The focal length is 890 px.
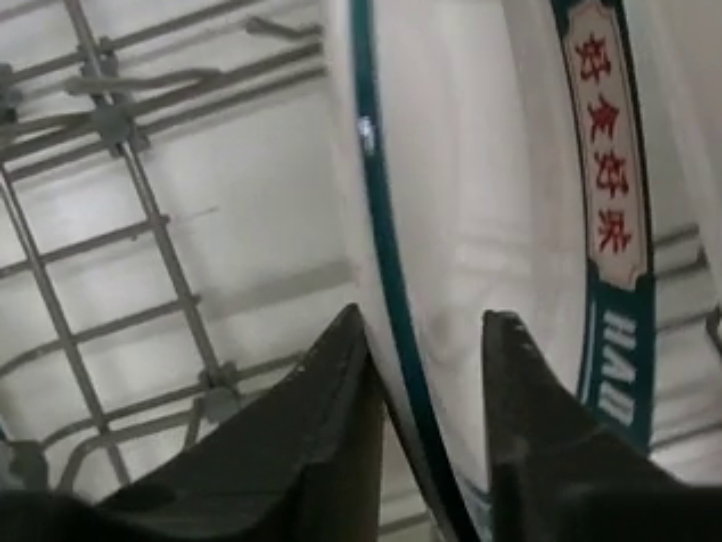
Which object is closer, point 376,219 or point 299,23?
point 376,219

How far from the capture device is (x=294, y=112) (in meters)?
0.319

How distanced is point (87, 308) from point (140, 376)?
0.105 ft

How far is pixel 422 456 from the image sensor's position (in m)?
0.119

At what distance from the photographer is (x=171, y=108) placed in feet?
1.065

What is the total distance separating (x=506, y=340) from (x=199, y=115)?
225mm

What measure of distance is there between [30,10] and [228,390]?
0.485ft

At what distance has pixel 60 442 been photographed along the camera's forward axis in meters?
0.347

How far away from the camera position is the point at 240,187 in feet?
1.076

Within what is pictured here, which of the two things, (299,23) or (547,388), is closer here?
(547,388)

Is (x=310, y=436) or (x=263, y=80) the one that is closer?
(x=310, y=436)

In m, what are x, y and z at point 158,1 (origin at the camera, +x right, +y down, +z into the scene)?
(-0.070, -0.094, 0.316)

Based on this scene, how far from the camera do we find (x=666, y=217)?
30.7 centimetres

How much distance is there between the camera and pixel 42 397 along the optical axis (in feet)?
1.144

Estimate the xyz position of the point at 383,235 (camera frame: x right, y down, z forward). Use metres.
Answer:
(0.003, -0.004, 0.106)

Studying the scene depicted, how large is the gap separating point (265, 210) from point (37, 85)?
0.090m

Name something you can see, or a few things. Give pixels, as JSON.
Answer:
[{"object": "teal-banded white plate", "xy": [465, 103]}]

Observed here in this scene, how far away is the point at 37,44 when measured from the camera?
1.053 feet
